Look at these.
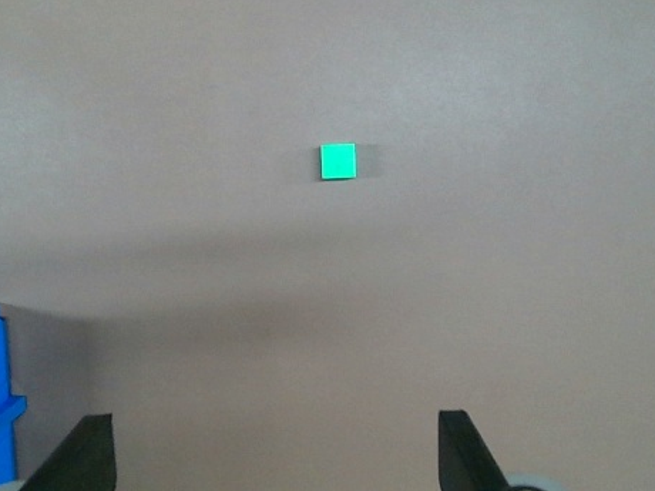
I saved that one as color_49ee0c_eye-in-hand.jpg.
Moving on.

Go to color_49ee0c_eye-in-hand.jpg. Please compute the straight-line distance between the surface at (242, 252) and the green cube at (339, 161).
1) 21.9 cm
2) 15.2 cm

2

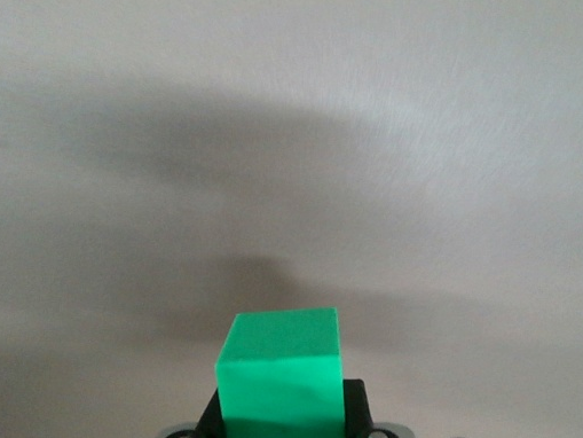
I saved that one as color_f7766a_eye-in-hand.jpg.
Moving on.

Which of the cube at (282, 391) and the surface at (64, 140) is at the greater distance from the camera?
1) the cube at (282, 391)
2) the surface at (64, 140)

2

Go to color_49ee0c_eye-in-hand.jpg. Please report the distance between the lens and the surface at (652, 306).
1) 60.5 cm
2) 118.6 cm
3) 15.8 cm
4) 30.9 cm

1

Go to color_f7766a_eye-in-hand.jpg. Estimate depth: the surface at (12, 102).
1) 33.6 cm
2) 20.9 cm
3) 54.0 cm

2

